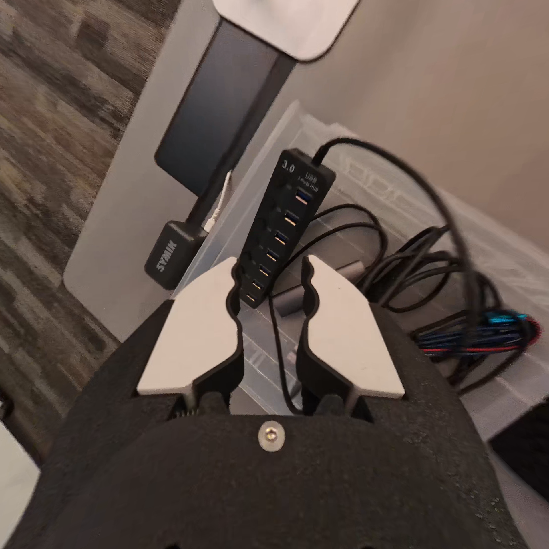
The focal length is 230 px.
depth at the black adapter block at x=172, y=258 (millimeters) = 260
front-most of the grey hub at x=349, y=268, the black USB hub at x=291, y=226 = black USB hub
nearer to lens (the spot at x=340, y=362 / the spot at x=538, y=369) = spot at x=340, y=362
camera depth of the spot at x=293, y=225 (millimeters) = 205
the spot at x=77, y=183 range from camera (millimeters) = 1334
